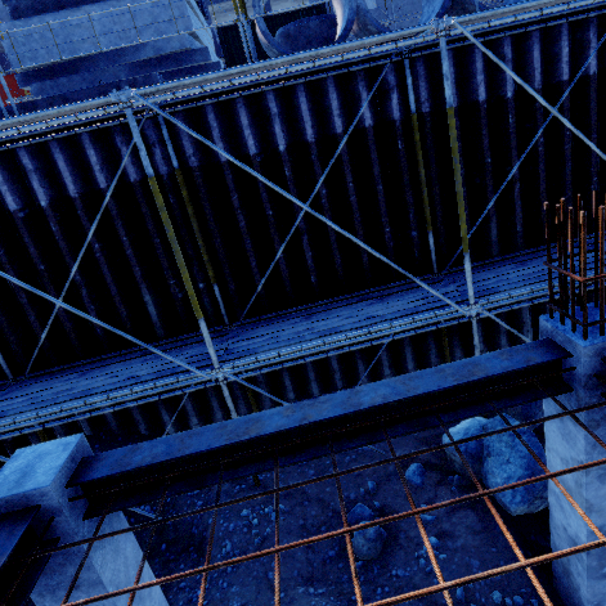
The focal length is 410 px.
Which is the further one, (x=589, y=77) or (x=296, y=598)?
(x=589, y=77)

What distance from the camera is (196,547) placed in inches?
273

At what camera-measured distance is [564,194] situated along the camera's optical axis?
7.35m

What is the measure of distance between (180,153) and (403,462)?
626cm

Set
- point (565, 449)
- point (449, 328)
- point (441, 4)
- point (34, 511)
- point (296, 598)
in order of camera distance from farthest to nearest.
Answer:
point (449, 328)
point (441, 4)
point (296, 598)
point (565, 449)
point (34, 511)

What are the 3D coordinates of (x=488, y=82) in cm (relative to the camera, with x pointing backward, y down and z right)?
(-662, -379, 319)

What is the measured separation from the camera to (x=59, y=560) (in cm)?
374

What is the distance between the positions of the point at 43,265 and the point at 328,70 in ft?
19.1

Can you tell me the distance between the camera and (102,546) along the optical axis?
3.96 m

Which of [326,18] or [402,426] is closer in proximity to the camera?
[402,426]

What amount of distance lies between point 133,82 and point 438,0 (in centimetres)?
571

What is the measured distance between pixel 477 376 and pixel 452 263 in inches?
177

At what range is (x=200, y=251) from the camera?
7.38 meters

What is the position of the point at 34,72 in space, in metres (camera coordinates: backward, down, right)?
(-9.10, -5.19, -6.01)

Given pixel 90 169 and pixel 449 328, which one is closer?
pixel 90 169

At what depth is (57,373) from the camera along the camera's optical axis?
7.74 metres

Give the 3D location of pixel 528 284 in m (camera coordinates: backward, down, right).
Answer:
(-6.51, -0.31, 3.66)

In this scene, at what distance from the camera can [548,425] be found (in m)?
4.28

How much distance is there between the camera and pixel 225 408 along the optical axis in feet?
28.4

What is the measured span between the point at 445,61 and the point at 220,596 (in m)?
7.74

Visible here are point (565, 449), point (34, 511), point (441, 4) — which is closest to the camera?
point (34, 511)

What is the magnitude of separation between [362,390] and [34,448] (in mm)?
3009

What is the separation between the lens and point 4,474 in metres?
3.73
